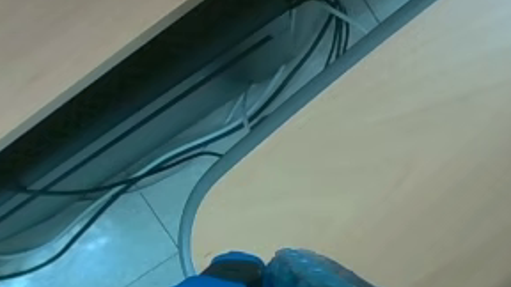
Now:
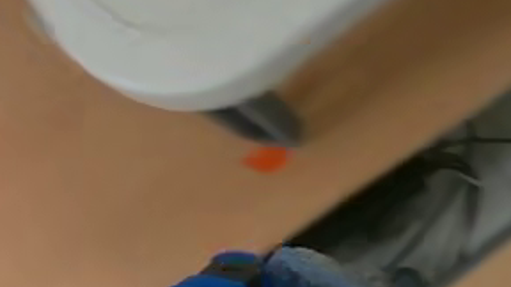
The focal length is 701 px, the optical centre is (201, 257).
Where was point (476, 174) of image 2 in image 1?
[345, 8]
